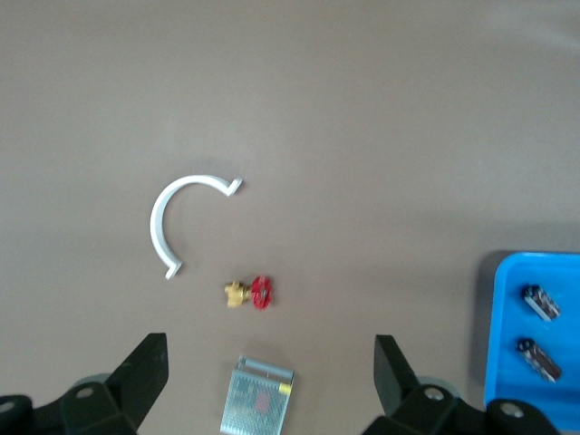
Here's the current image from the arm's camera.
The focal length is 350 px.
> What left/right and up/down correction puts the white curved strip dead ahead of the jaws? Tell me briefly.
Needs 103 mm left and 84 mm up to point at the white curved strip.
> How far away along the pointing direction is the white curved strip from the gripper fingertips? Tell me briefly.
Still 392 mm.
